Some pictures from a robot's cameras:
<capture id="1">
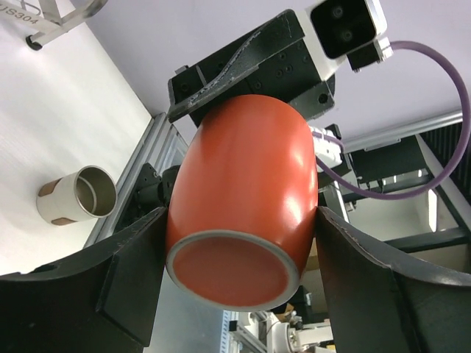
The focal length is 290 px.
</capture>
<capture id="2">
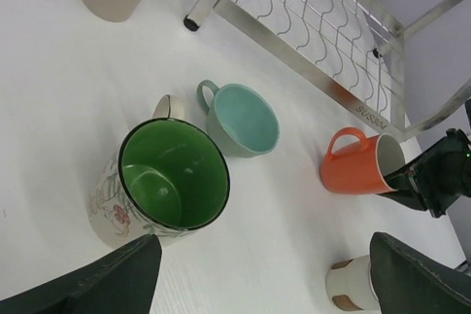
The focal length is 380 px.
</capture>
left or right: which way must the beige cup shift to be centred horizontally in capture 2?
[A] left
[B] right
A
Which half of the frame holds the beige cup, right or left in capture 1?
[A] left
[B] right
A
